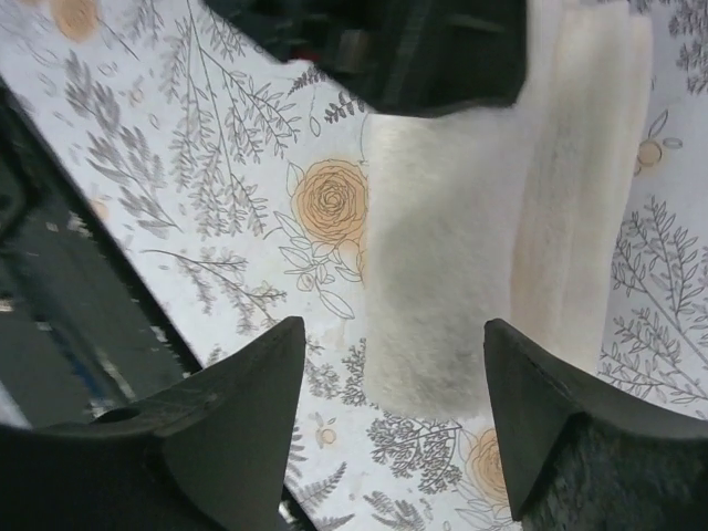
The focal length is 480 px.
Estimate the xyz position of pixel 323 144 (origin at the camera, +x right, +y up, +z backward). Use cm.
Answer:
(-1.4, 5.6, -22.5)

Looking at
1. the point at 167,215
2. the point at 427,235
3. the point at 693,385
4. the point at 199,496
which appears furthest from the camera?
the point at 167,215

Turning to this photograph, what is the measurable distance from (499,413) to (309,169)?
0.148 m

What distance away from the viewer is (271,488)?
0.111 meters

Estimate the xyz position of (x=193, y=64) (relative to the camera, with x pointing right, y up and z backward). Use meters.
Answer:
(-0.079, 0.099, -0.244)

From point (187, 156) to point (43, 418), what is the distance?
185 millimetres

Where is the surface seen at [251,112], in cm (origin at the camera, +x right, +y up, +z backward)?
(-4.8, 7.3, -23.6)

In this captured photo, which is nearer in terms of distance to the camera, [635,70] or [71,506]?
[71,506]

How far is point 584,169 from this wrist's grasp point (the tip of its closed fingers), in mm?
102

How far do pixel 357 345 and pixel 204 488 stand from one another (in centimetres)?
16.0

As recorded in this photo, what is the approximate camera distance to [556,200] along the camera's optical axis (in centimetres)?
18.4

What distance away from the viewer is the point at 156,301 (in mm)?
269

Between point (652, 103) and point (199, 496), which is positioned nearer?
point (199, 496)

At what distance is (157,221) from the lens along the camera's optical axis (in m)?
0.262

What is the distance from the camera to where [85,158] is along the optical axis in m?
0.273

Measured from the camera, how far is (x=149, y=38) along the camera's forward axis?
25.0cm

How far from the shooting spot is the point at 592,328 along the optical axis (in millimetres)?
190

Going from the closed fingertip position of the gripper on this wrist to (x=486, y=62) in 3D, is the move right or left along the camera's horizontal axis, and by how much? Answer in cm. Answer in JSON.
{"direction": "right", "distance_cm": 2.6}

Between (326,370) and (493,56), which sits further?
(326,370)

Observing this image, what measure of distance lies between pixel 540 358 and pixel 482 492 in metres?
0.146

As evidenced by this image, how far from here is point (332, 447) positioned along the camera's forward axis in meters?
0.242

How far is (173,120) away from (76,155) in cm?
6.6

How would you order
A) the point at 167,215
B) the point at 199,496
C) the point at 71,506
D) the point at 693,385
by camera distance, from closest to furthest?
the point at 71,506
the point at 199,496
the point at 693,385
the point at 167,215

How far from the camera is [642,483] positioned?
5.0 cm

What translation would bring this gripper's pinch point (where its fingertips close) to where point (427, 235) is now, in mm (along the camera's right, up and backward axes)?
(13, 29, -12)

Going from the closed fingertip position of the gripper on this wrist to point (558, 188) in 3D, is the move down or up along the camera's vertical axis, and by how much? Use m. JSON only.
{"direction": "up", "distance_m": 0.050}

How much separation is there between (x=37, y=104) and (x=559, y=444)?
0.315m
